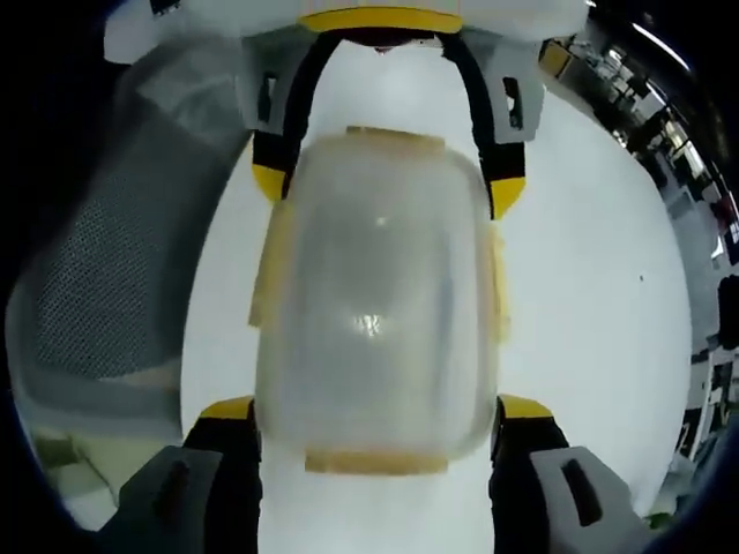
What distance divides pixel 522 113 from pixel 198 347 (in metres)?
0.252

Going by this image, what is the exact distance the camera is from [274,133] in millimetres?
105

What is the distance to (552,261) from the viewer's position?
0.647ft

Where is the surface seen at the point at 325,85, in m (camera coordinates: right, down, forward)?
(-0.063, -0.268, 0.246)

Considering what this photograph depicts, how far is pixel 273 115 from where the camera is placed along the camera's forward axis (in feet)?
0.313

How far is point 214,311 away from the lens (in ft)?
0.538

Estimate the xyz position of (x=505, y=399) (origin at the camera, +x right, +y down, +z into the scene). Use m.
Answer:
(0.060, 0.053, 0.090)

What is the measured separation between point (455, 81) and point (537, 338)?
390 millimetres

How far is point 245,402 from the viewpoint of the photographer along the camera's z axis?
0.085m

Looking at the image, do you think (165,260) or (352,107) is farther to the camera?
(352,107)

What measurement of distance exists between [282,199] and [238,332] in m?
0.102

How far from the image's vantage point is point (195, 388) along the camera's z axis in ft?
0.478

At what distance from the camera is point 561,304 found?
186 millimetres

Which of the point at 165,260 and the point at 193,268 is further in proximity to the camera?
the point at 193,268

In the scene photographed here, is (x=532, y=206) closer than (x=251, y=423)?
No

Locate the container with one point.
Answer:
(372, 306)

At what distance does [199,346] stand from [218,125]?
23.4cm

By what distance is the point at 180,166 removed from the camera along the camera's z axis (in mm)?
167
